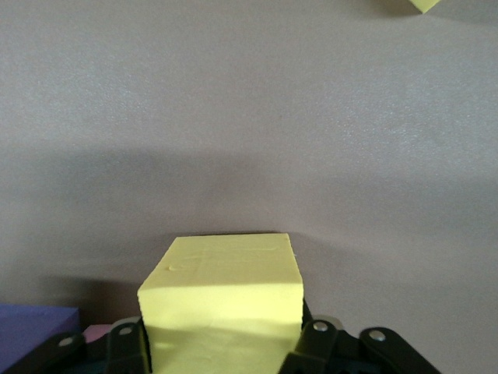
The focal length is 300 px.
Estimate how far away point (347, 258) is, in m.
0.18
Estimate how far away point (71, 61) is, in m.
0.17
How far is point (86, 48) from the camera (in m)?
0.17
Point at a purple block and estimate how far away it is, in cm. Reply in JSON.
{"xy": [26, 326], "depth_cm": 16.8}
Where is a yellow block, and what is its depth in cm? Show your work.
Location: (220, 300)
Edges: (140, 303), (302, 303)
Size in pixels = 302 - 140 = 162 px
Real size ≈ 5.9 cm
Depth = focal length · real size / size in pixels = 300 · 5.9 / 162 = 10.9 cm
